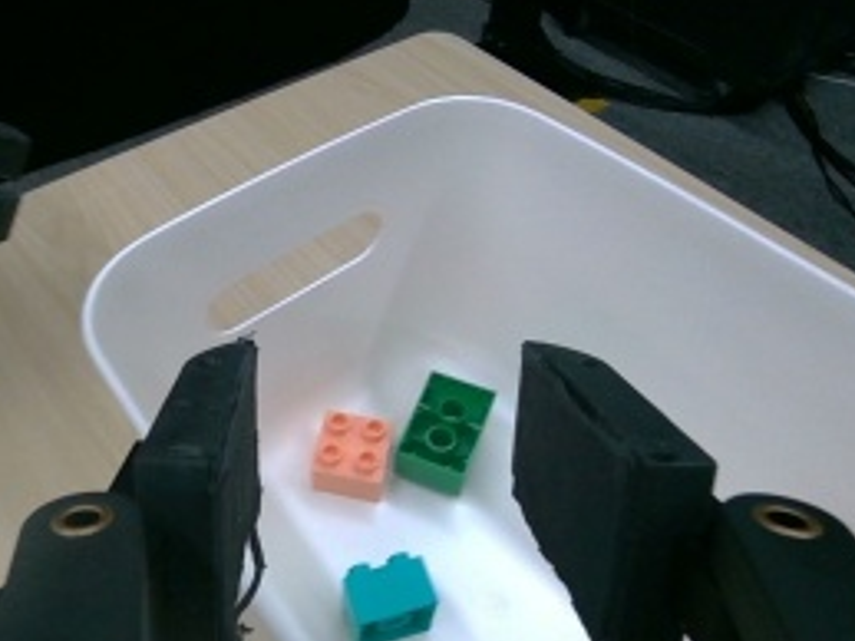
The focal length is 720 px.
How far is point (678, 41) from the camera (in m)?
1.573
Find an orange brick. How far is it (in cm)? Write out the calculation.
Location: (354, 437)
Opposite edges: (345, 492), (361, 415)
Apparent span = √((361 - 345)² + (492 - 415)²) = 79 px
Physical span ≈ 3.5 cm
Depth = focal length · physical span / apparent span = 720 · 3.5 / 79 = 31.9 cm
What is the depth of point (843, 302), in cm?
20.6
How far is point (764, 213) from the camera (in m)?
1.379
